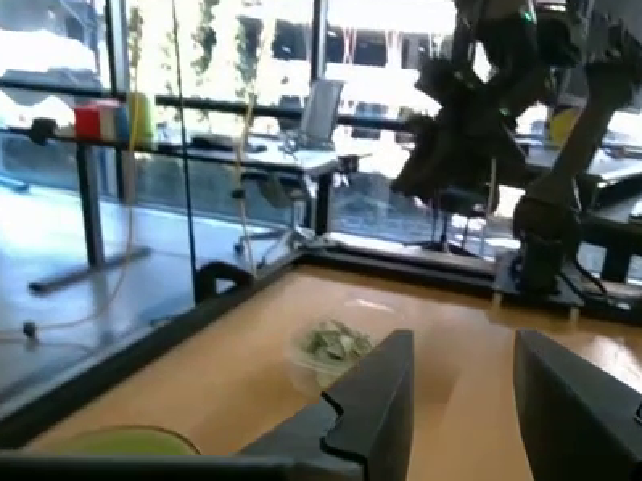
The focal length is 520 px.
Prompt: Would the surface at (520,325) be more than 5 ft from the camera in this shot?
[A] No
[B] Yes
Response: [A] No

Prompt: How far is the surface at (42,192) from me, looking through this camera?
[A] 33.3 ft
[B] 9.9 ft
[C] 22.2 ft
[D] 14.8 ft
Response: [D] 14.8 ft

Prompt: depth of the surface at (37,279)
[A] 5.0 ft
[B] 9.7 ft
Response: [B] 9.7 ft

Prompt: Which object lies further away from the lens, the surface at (10,285) or the surface at (2,82)?
[A] the surface at (10,285)
[B] the surface at (2,82)
Response: [B] the surface at (2,82)

Prompt: Nearer to camera: the surface at (489,423), or the surface at (176,280)?
[A] the surface at (489,423)
[B] the surface at (176,280)
Response: [A] the surface at (489,423)

Prompt: Quick check: how far is the surface at (520,325) from the surface at (489,423)?
[A] 0.8 ft
[B] 3.1 ft
[C] 1.5 ft
[D] 6.4 ft
Response: [A] 0.8 ft

